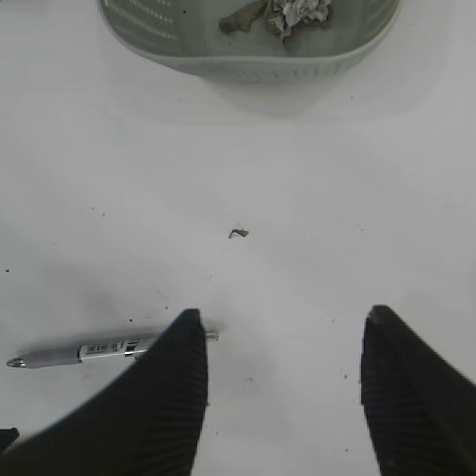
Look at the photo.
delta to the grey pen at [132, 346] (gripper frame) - 9.8 centimetres to the left / 14.3 centimetres down / 17.0 centimetres forward
